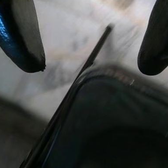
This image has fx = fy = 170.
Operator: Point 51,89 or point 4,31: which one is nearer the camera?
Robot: point 4,31
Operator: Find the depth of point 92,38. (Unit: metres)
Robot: 0.66 metres
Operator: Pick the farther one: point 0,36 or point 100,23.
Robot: point 100,23
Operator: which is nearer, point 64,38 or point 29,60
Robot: point 29,60
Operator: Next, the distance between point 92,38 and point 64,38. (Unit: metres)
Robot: 0.11 metres
